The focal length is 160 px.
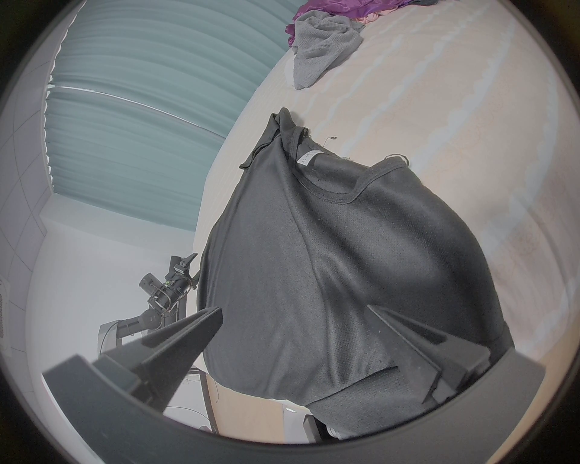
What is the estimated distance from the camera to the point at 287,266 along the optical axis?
181 mm

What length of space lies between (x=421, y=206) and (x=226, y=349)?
0.365 metres

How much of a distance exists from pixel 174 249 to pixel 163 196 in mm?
827

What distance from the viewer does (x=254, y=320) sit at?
0.205 metres

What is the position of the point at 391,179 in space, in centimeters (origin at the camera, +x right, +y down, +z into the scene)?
(8.0, -4.1, 10.6)

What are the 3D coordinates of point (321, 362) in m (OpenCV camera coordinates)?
(0.027, 0.115, 0.112)

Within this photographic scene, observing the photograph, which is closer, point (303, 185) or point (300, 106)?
point (303, 185)

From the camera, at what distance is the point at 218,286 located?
0.342 metres

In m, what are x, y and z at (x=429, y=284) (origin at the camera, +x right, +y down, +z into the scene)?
(0.082, 0.031, 0.071)

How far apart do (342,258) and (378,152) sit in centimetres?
10.4

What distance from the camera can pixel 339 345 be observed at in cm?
10.4

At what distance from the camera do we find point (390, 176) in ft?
0.351

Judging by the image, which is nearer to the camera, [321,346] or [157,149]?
[321,346]

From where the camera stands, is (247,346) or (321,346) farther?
(247,346)

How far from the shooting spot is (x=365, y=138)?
0.138 metres

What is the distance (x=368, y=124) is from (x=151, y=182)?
2259mm

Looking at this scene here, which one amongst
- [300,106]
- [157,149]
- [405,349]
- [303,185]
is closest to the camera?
[405,349]

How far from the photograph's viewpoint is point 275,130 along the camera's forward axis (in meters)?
0.287

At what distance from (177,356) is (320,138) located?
0.813 feet

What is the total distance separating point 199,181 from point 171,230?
1.072 metres

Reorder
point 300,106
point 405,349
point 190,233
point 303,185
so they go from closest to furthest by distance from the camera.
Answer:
point 405,349 → point 303,185 → point 300,106 → point 190,233

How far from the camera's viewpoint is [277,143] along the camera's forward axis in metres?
0.256

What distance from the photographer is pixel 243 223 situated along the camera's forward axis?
30.1 centimetres
